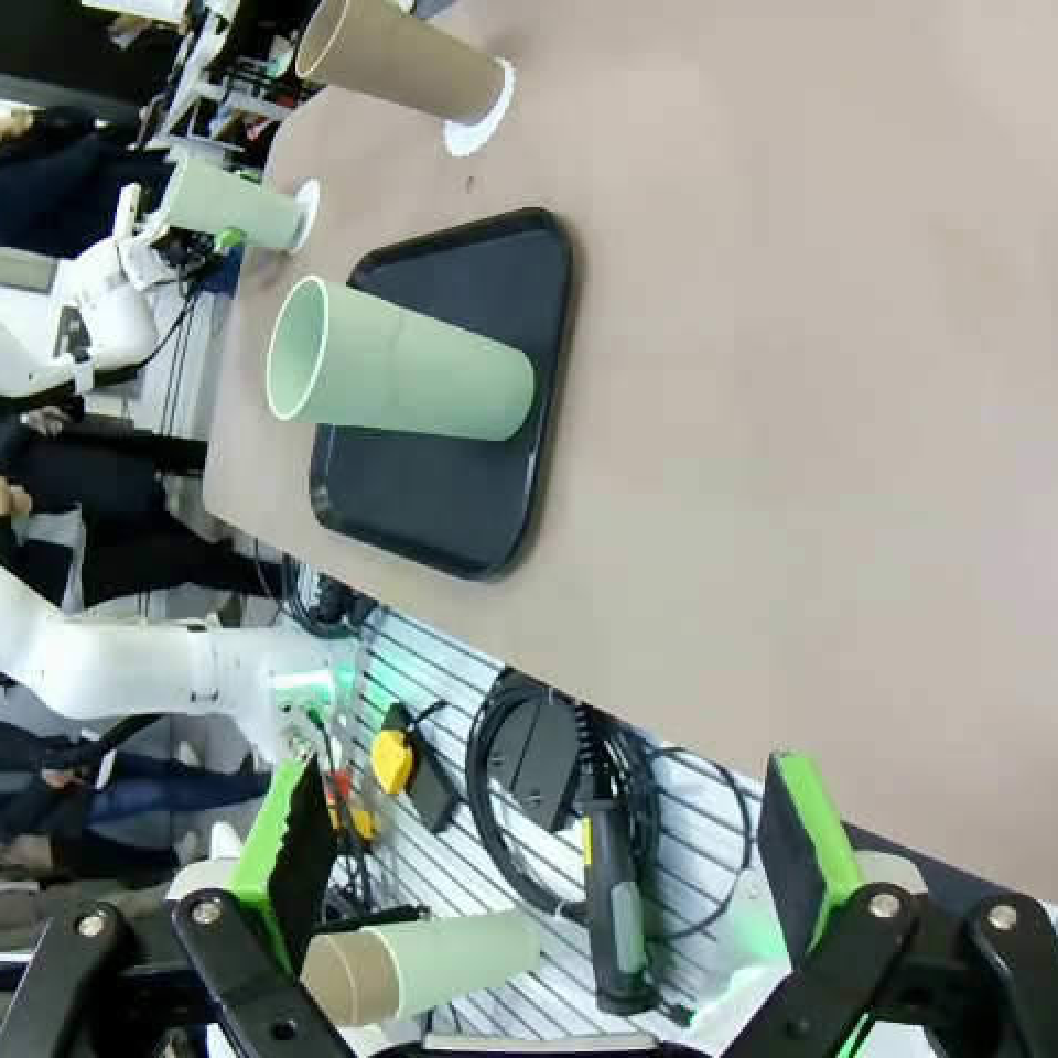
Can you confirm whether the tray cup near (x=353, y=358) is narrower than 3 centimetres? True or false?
false
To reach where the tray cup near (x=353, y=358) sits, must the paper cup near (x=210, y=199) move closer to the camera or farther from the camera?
closer
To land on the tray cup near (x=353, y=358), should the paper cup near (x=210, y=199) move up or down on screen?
down
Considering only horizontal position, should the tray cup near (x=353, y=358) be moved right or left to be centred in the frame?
right
